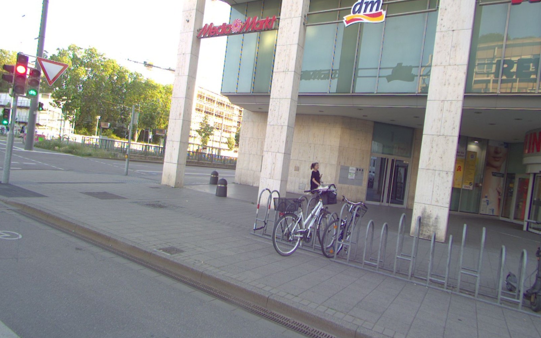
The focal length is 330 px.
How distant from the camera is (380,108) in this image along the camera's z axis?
1370cm

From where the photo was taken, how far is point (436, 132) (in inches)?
352

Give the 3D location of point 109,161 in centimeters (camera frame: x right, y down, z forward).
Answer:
(-1230, -58, 2502)

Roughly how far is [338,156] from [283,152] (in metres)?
6.24

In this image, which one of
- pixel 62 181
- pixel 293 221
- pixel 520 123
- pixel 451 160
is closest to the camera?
pixel 293 221

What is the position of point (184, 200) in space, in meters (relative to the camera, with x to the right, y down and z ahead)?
(-2.87, 1.03, 11.02)

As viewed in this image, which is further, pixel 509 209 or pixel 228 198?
pixel 509 209

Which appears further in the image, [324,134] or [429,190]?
[324,134]

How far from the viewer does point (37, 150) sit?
79.4ft

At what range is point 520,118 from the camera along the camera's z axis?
1224cm

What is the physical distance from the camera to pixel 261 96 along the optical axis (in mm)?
16171

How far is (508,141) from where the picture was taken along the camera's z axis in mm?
17814

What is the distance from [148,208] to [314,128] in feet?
35.5

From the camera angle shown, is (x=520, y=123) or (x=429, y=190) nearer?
(x=429, y=190)

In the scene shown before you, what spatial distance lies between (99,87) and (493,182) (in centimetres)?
8043

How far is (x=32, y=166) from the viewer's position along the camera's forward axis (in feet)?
48.9

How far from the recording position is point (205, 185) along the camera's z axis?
1651cm

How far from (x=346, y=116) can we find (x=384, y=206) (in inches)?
195

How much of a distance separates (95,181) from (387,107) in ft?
39.2

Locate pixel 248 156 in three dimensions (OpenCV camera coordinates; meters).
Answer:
(-1.27, -0.73, 19.19)

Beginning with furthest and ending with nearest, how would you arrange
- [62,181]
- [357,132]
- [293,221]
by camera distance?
1. [357,132]
2. [62,181]
3. [293,221]

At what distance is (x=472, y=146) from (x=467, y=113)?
9.60 m

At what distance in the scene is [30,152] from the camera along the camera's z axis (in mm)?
21741
